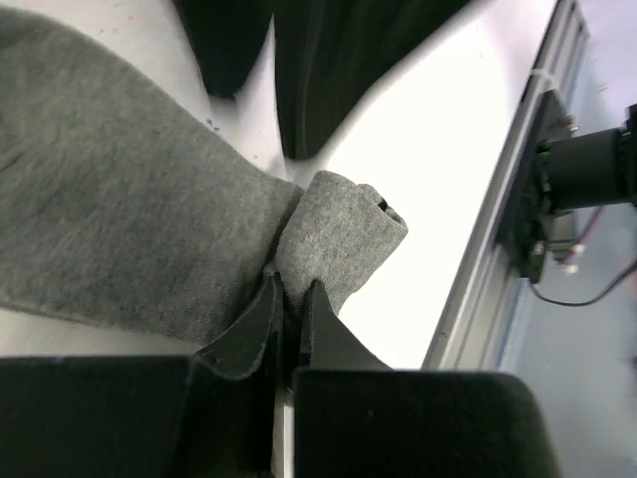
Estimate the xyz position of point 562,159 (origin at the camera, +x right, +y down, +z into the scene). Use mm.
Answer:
(208, -68, 335)

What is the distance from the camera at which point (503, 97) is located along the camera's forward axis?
0.345m

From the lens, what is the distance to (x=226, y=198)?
0.160 m

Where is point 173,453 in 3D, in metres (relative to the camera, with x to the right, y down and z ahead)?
(-0.012, 0.018, 0.032)

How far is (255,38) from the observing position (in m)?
0.131

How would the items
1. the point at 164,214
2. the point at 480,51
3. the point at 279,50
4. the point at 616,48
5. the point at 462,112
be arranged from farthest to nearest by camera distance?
1. the point at 616,48
2. the point at 480,51
3. the point at 462,112
4. the point at 164,214
5. the point at 279,50

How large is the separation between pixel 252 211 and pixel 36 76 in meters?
0.084

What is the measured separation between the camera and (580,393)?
1.333 ft

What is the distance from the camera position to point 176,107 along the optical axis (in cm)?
15.0

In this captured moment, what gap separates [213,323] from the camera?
0.148 metres

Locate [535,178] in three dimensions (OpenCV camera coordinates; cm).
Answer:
(18.9, -5.3, 34.2)

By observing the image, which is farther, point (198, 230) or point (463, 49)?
point (463, 49)

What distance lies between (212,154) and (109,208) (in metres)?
0.045

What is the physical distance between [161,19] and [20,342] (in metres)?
0.123

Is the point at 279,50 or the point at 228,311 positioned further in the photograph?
the point at 228,311

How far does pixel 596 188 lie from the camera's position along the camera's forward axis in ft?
1.046

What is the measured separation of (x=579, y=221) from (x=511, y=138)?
159 millimetres

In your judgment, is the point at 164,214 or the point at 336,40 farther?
the point at 164,214

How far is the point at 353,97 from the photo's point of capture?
0.114 metres

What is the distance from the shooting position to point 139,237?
0.449 feet

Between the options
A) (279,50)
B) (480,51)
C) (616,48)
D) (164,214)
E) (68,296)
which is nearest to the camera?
(279,50)

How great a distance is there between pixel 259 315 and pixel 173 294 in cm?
5.3

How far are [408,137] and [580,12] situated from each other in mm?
440
